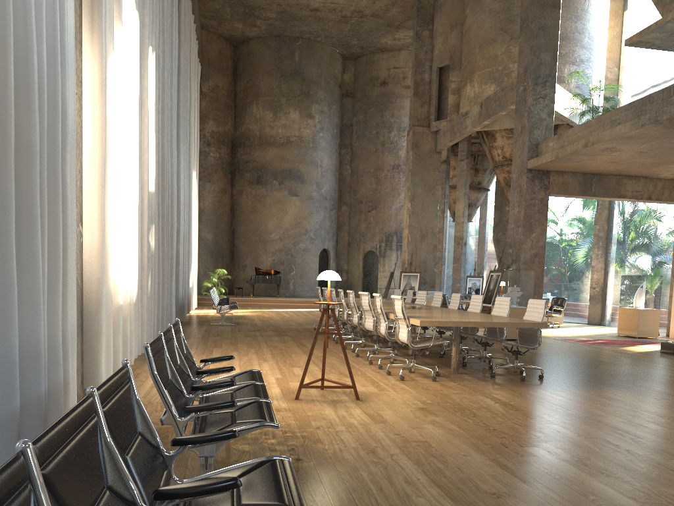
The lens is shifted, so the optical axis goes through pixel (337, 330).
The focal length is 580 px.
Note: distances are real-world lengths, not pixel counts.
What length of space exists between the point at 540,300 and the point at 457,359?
1.30 meters

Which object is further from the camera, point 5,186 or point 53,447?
point 5,186

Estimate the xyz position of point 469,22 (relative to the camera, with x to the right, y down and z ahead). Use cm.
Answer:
(400, -931, 1743)

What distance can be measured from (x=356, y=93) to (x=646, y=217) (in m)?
21.3

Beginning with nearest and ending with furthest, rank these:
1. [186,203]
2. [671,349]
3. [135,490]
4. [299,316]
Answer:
[135,490] < [671,349] < [186,203] < [299,316]

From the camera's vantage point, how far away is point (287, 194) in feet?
83.7

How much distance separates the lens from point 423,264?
2020 cm

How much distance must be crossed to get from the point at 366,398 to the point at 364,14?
69.9 ft

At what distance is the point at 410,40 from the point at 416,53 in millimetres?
6241

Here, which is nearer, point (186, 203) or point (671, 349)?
point (671, 349)

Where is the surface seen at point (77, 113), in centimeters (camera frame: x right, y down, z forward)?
(-231, -193, 514)

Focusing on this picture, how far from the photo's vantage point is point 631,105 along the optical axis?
10.1 m

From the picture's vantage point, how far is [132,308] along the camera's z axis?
22.8 ft

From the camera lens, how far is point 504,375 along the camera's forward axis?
7701mm

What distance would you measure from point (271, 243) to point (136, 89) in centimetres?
1847

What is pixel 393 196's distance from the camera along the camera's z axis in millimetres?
26515

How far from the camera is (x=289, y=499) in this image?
2.04m

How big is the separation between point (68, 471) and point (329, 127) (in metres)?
26.6

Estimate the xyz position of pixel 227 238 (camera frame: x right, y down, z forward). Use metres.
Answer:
(-5.03, -4.24, 26.54)

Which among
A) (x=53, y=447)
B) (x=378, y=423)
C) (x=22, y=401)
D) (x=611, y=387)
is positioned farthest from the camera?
(x=611, y=387)

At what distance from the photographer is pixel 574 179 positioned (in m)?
13.5

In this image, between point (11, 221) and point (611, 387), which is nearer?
point (11, 221)

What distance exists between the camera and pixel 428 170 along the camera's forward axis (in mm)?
19935
